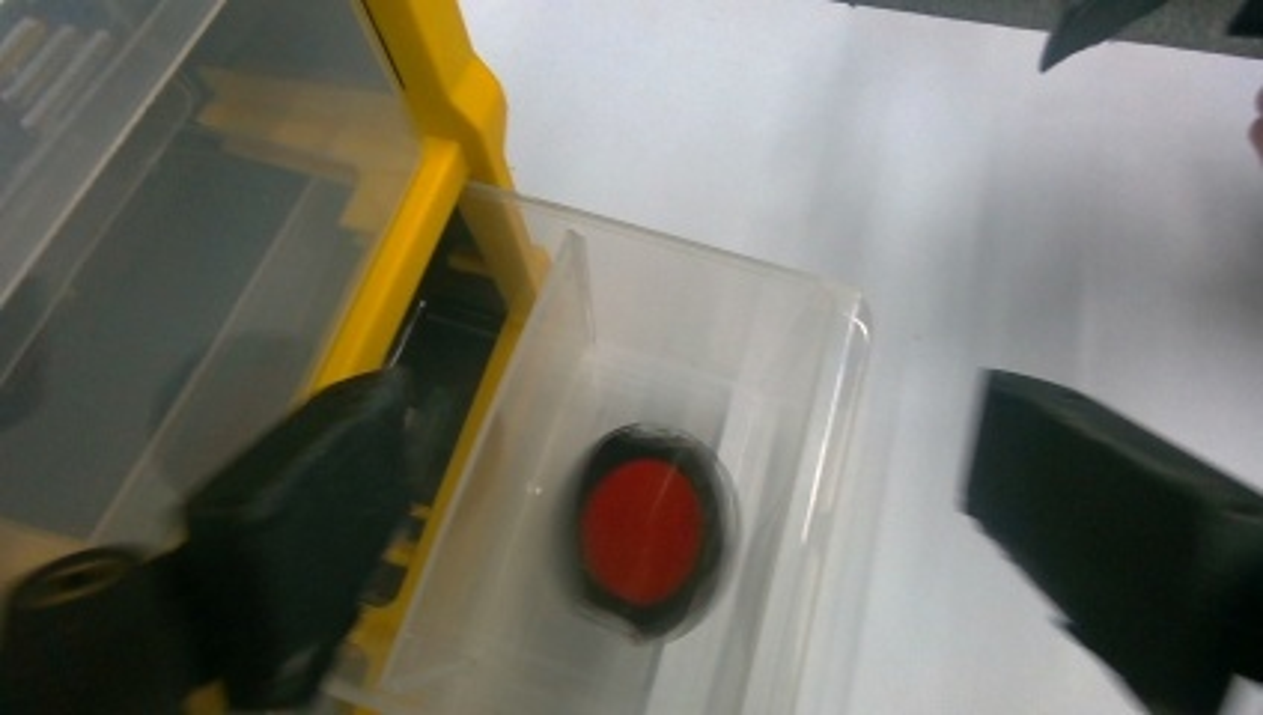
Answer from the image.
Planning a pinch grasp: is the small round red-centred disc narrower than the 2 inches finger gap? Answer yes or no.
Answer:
Yes
